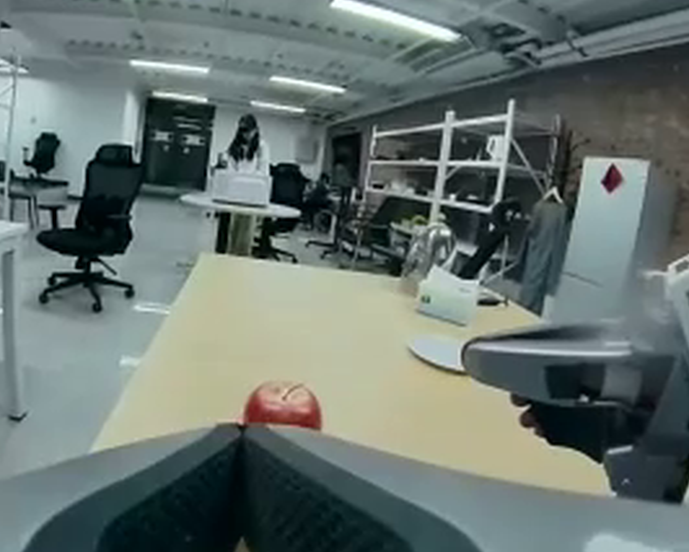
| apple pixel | [281, 408] |
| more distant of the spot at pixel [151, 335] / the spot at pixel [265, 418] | the spot at pixel [151, 335] |
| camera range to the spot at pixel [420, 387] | 0.61 metres |
